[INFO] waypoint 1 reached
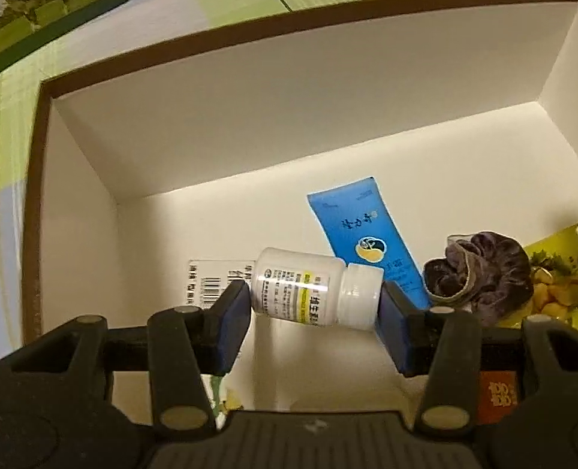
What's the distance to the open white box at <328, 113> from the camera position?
Along the camera's viewing axis, the open white box at <328, 113> is 266 mm out.
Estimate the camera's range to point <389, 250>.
The z-distance from the camera to point <389, 250> is 257 mm.
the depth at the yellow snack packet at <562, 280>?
In this image, the depth of the yellow snack packet at <562, 280> is roughly 230 mm.
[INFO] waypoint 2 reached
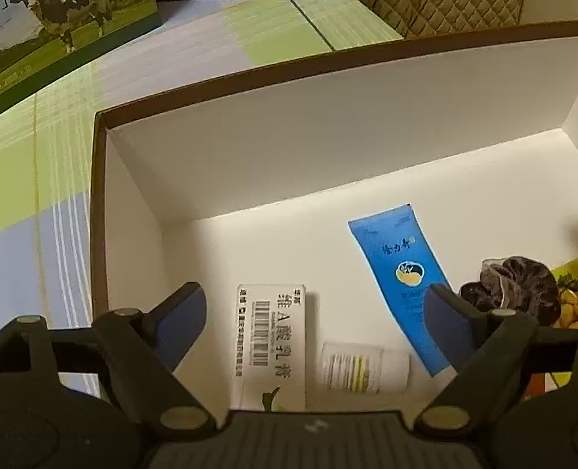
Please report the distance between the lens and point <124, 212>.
The depth at point <124, 212> is 221 mm.
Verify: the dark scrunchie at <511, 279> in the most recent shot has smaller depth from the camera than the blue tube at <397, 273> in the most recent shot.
yes
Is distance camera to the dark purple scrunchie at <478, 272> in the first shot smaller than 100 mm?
no
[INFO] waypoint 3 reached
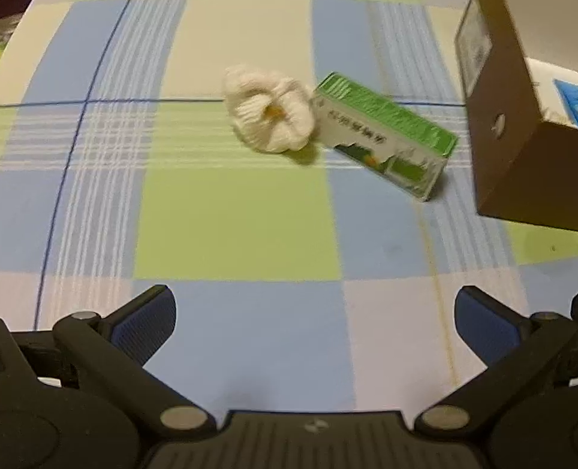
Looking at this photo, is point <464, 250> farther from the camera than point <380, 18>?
no
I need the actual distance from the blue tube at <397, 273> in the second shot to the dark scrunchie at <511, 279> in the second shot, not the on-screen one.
As the crow flies, the blue tube at <397, 273> in the second shot to the dark scrunchie at <511, 279> in the second shot is 70 mm.
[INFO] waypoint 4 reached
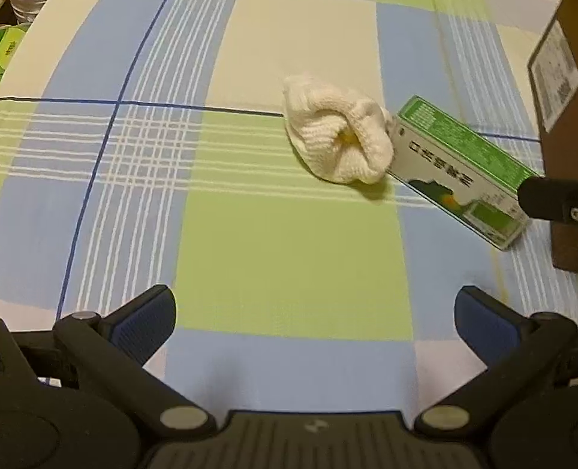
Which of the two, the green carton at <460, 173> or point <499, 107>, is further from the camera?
Between the green carton at <460, 173> and point <499, 107>, the object deeper in the scene is point <499, 107>.
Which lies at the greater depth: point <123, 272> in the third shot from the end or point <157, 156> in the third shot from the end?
Measured from the camera, the farther of point <123, 272> in the third shot from the end and point <157, 156> in the third shot from the end is point <157, 156> in the third shot from the end.
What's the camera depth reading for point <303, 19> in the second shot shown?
Point <303, 19> in the second shot shown appears at a camera distance of 421 mm.
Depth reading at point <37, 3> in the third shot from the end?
Point <37, 3> in the third shot from the end is at a depth of 326 mm.
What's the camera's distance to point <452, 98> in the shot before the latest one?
The estimated depth of point <452, 98> in the shot before the latest one from the camera is 409 mm.
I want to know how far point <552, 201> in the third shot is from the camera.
Point <552, 201> in the third shot is at a depth of 312 mm.
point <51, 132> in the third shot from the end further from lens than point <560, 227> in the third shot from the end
yes
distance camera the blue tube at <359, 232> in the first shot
The range from the camera to the blue tube at <359, 232> in the first shot is 266 mm.
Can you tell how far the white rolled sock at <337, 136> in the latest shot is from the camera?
From the lens, the white rolled sock at <337, 136> in the latest shot is about 283 mm away.
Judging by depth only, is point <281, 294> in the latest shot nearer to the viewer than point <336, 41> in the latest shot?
yes
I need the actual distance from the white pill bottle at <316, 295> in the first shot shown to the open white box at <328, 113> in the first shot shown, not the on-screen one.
The distance of the white pill bottle at <316, 295> in the first shot shown from the open white box at <328, 113> in the first shot shown is about 149 mm.
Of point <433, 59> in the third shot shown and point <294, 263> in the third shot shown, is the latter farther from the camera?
no
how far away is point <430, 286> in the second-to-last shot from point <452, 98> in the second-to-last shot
The vector from point <452, 98> in the second-to-last shot to point <430, 286> in the second-to-last shot has a length of 205 mm.
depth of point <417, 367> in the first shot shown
The picture puts point <417, 367> in the first shot shown at a depth of 104 mm.
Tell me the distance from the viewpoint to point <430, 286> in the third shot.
The depth at point <430, 286> in the third shot is 315 mm.
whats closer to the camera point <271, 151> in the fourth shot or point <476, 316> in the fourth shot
Comparing point <271, 151> in the fourth shot and point <476, 316> in the fourth shot, the smaller distance from the camera belongs to point <476, 316> in the fourth shot.
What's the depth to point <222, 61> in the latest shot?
In camera coordinates, point <222, 61> in the latest shot has a depth of 358 mm.
